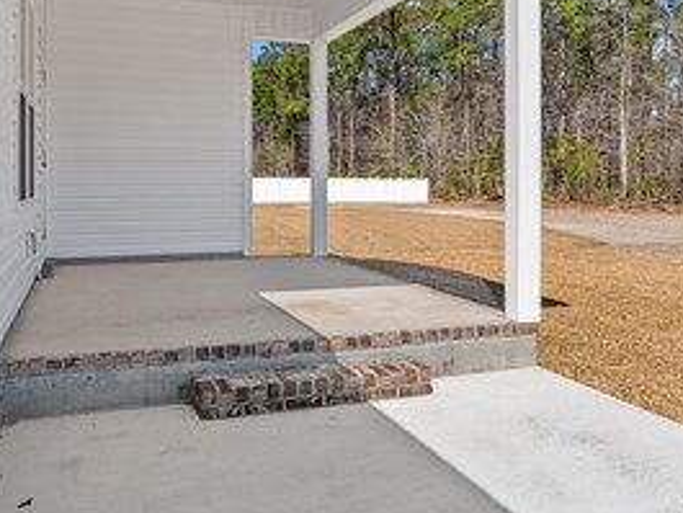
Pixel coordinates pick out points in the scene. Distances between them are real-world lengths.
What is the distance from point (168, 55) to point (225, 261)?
2394 mm

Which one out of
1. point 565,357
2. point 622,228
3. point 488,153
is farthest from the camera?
point 488,153

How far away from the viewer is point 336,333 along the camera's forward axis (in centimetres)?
424

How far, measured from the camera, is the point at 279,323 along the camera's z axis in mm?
4508

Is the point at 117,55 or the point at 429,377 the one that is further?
the point at 117,55

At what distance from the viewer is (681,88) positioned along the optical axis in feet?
76.3

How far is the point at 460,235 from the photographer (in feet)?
45.0

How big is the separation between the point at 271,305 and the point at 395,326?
1.06 metres

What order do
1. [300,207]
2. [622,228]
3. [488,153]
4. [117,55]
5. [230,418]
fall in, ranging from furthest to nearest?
[488,153]
[300,207]
[622,228]
[117,55]
[230,418]

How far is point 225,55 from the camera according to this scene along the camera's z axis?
8.33 metres

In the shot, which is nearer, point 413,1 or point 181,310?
point 181,310

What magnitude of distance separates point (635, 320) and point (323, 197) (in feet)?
12.6

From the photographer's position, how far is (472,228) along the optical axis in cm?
1547

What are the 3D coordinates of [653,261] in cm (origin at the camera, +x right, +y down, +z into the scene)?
(414, 5, 991)

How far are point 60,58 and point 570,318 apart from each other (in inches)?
224

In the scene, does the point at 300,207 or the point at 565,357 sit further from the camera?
the point at 300,207

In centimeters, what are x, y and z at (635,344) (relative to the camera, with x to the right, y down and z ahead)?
(201, 59, 516)

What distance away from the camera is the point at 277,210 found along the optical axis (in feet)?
72.6

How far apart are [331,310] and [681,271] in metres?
5.73

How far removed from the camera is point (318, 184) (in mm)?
8629

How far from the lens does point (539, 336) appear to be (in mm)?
5348

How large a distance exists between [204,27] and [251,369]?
17.7ft

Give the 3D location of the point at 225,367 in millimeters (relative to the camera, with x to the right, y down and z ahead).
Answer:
(-586, 550, 3914)
